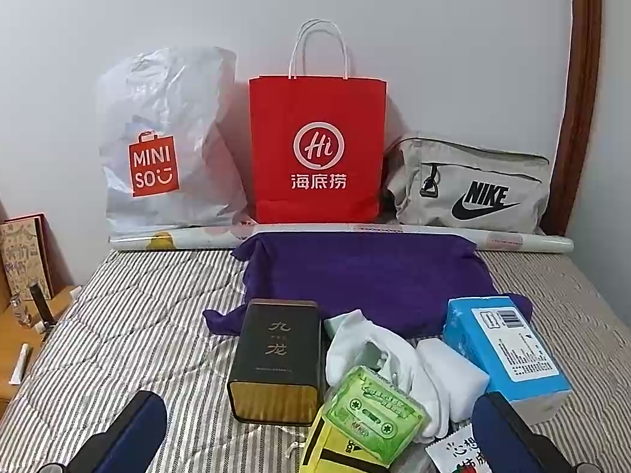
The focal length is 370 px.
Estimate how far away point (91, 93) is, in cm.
57.2
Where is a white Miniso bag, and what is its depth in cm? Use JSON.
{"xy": [164, 155], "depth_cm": 51.5}
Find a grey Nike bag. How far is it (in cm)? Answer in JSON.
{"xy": [440, 182], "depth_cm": 62.2}
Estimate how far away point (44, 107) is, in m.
0.56
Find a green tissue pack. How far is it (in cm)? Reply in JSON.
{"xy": [364, 407], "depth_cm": 28.2}
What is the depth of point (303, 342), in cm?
34.3
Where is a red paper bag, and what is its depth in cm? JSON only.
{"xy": [314, 129], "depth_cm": 57.0}
